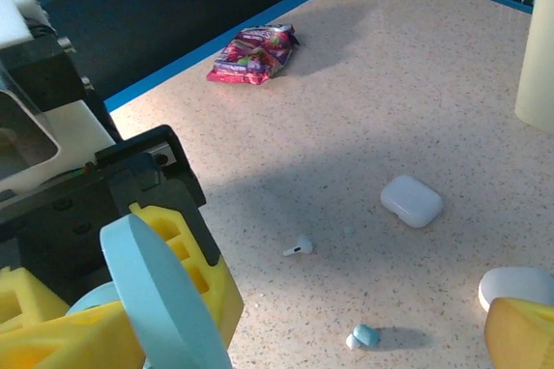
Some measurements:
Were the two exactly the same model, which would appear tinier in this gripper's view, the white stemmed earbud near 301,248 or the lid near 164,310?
The white stemmed earbud
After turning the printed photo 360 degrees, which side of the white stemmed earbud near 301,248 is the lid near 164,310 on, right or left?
Left
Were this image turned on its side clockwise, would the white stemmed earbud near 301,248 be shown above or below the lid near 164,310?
Below
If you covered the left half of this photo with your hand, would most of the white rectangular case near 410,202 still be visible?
Yes
